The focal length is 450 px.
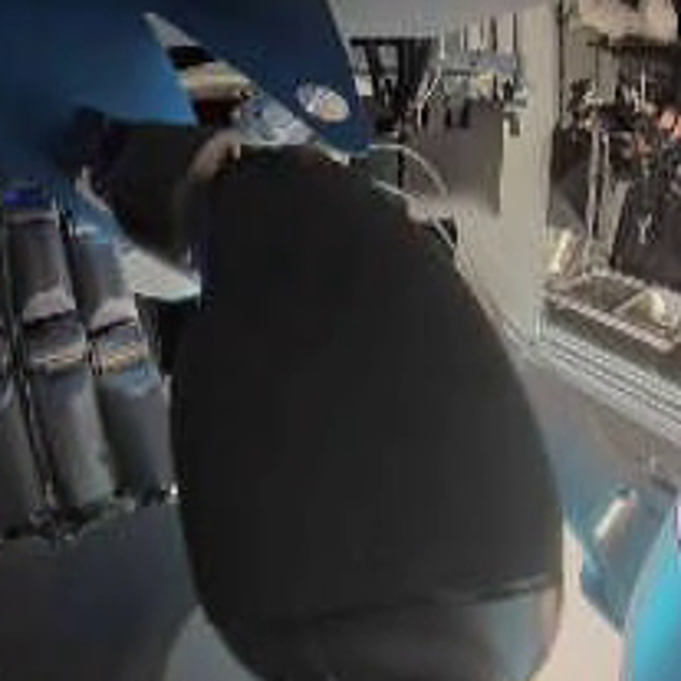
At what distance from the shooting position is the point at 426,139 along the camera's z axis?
1.423 m

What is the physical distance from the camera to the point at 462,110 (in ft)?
4.613

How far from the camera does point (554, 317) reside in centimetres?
368.2

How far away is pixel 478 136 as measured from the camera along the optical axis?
1401 mm
